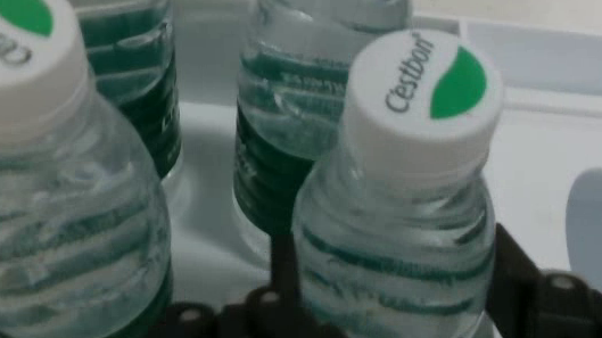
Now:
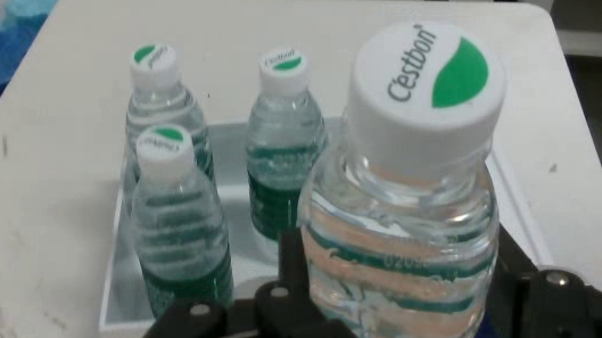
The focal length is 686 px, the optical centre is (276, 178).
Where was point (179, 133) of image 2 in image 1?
[44, 13]
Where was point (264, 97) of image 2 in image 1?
out of view
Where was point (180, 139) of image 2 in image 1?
[44, 29]
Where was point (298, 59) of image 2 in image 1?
out of view
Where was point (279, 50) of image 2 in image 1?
out of view
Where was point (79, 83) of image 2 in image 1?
out of view
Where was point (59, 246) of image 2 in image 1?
out of view
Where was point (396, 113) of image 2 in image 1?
moved
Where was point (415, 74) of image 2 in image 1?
moved
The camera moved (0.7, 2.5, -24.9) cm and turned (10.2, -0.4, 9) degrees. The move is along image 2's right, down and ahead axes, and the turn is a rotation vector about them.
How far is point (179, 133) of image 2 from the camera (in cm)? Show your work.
Match in image 1: (44, 13)
Lens distortion: small
With the camera's turn undone = (44, 13) rotated by (-10.2, 0.4, -9) degrees = (41, 175)
Parallax in x = 41 - 179 = -138 px
Pixels from centre = 41 - 276 = -235 px
Depth = (focal length * move right - pixels from centre * move ahead) / parallax = (686 * 0.7 - (-235) * (-24.9)) / (-138) = (480.2 - 5851.5) / (-138) = -5371.3 / (-138) = 38.9 cm
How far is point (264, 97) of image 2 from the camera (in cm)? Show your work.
Match in image 1: out of view, so can't triangulate
Estimated depth: about 45.6 cm
